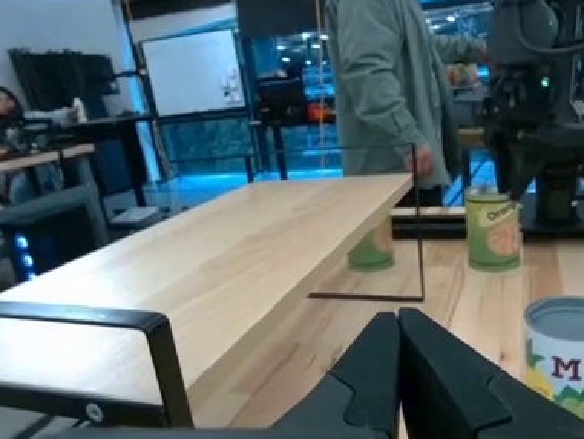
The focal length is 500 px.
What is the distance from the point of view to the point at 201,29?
4929mm

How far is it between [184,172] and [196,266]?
504.5 centimetres

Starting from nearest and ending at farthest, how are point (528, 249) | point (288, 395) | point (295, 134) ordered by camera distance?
point (288, 395)
point (528, 249)
point (295, 134)

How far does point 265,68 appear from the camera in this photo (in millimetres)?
4860

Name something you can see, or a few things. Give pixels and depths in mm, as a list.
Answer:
- Mixed-label can (575, 356): 285 mm

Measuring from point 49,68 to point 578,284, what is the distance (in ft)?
14.231

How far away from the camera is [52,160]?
3429 millimetres

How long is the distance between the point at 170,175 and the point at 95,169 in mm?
1240

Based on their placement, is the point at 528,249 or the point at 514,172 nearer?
the point at 514,172

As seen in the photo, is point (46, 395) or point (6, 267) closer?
point (46, 395)

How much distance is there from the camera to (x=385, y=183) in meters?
0.493

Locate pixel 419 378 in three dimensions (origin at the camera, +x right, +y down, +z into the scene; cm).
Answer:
(2.1, 2.7, 8.0)

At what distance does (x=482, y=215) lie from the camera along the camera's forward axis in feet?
1.953

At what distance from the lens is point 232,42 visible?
4.823m

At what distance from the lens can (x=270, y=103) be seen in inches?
171.89

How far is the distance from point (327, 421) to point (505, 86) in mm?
529

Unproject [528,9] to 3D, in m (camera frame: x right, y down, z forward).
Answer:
(0.228, -0.202, 0.463)

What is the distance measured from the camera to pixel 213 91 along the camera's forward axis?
16.386 feet
